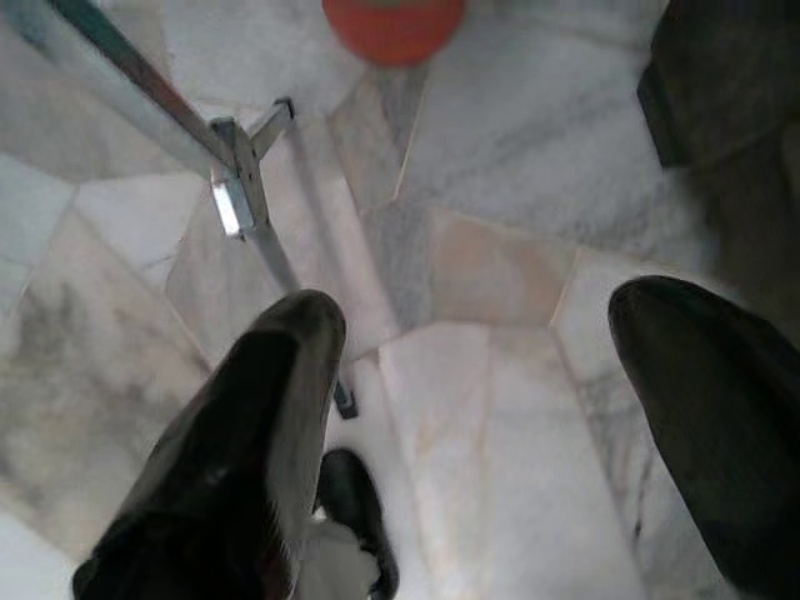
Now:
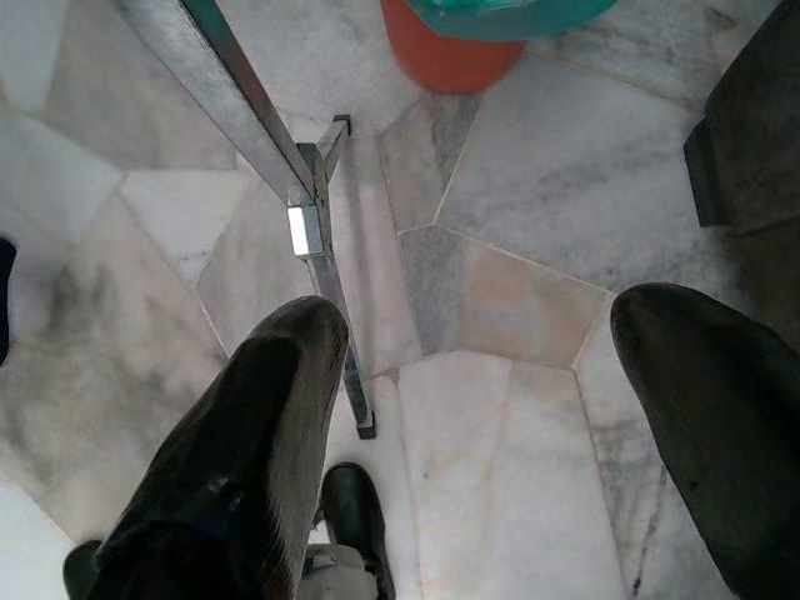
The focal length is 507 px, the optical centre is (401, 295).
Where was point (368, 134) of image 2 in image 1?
[317, 117]
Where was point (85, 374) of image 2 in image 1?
[63, 394]
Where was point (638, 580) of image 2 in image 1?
[638, 524]
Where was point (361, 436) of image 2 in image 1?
[346, 419]
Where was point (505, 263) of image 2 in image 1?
[472, 229]
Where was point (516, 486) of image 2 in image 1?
[509, 450]
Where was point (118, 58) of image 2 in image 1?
[53, 69]
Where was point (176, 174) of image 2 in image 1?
[129, 181]
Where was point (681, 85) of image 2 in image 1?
[627, 28]
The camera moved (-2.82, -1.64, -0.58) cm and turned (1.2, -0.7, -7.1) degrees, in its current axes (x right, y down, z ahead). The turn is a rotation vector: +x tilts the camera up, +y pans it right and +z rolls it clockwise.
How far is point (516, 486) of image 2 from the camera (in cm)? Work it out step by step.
Same point in image 1: (509, 450)
Lens distortion: small
Without the rotation = (509, 450) rotated by (-1.2, 0.7, 7.1) degrees = (495, 475)
Disparity in x = 495 - 516 = -21 px
Pixels from centre = 495 - 401 = 94 px
Depth = (focal length * move right - pixels from centre * move ahead) / disparity = (507 * (-2.82) - 94 * (-0.58)) / (-21) = (-1429.74 - (-54.52)) / (-21) = -1375.22 / (-21) = 65.5 cm
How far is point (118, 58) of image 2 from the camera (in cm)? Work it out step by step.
Same point in image 1: (53, 69)
Lens distortion: small
Without the rotation = (53, 69) rotated by (-1.2, 0.7, 7.1) degrees = (95, 43)
Disparity in x = 95 - 118 = -23 px
Pixels from centre = 95 - 401 = -306 px
Depth = (focal length * move right - pixels from centre * move ahead) / disparity = (507 * (-2.82) - (-306) * (-0.58)) / (-23) = (-1429.74 - 177.48) / (-23) = -1607.22 / (-23) = 69.9 cm
